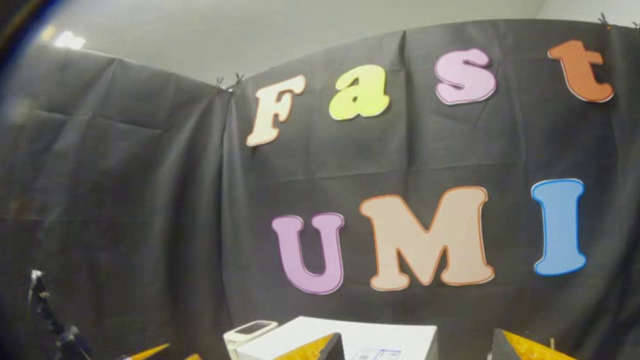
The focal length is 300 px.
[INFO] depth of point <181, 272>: 102 centimetres.
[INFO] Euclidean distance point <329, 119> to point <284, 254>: 56 centimetres.
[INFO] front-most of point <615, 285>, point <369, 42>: Point <615, 285>.
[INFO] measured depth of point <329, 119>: 102 centimetres.
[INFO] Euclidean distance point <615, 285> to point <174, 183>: 160 centimetres.
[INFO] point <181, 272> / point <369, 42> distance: 124 centimetres.
